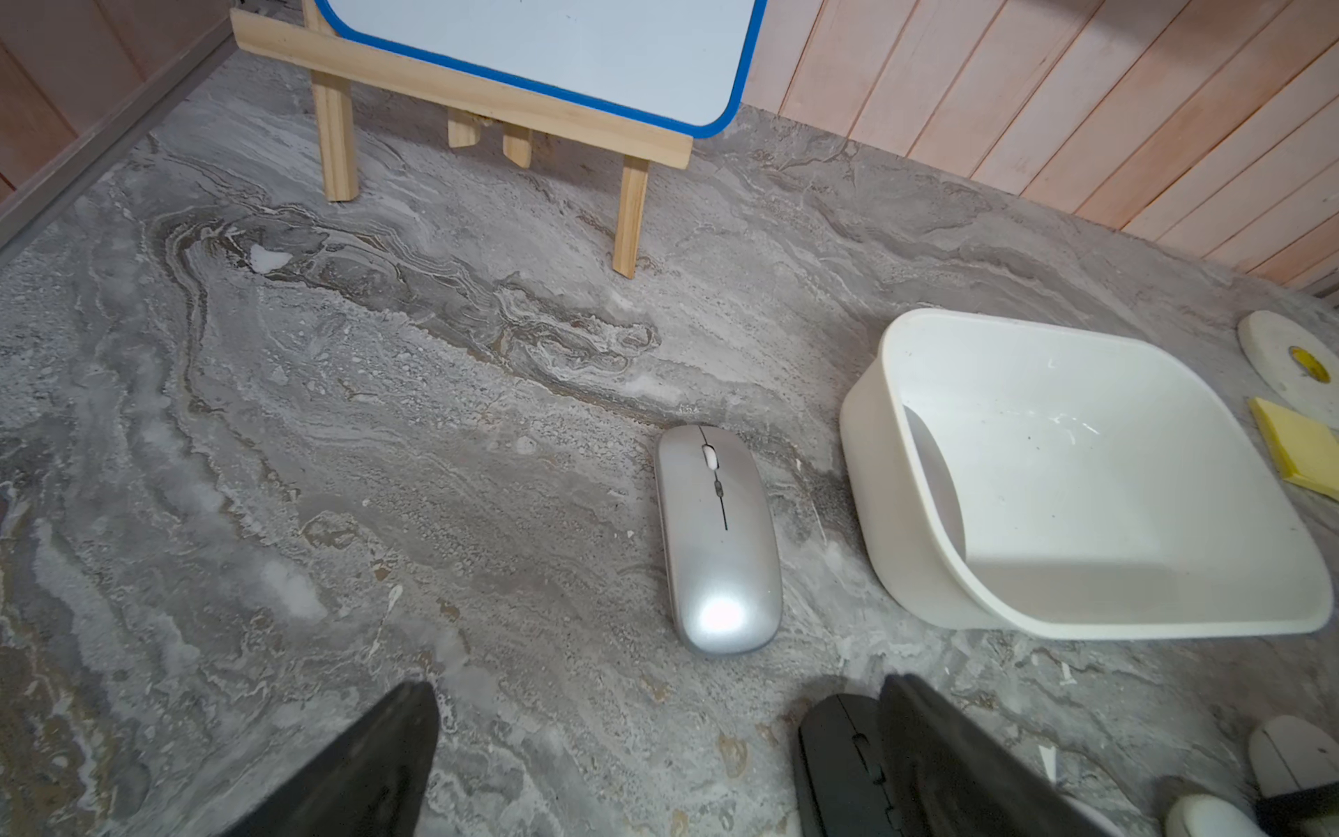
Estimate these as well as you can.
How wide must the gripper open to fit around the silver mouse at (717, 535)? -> 55 mm.
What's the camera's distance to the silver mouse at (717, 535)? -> 220 mm.
